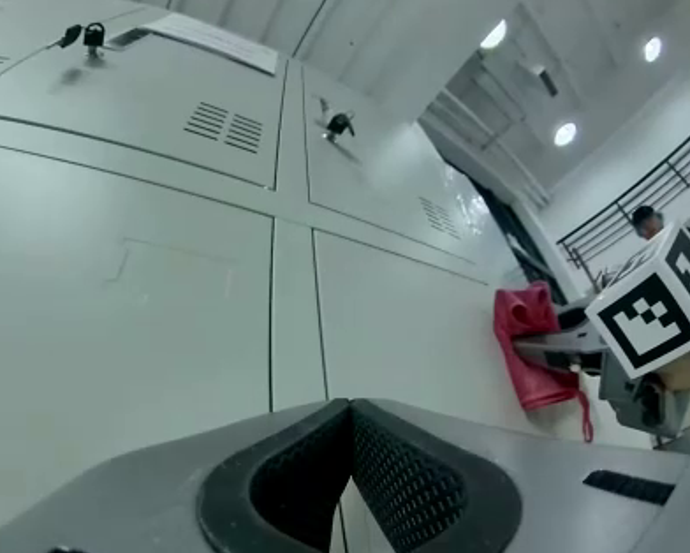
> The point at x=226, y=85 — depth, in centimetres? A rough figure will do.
25 cm
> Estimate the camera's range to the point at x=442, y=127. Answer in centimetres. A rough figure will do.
383 cm
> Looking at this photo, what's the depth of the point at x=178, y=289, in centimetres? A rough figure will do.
12 cm
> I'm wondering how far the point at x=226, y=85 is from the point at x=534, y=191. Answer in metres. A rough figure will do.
6.10 m
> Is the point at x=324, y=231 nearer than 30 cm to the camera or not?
Yes
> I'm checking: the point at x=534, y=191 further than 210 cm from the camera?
Yes
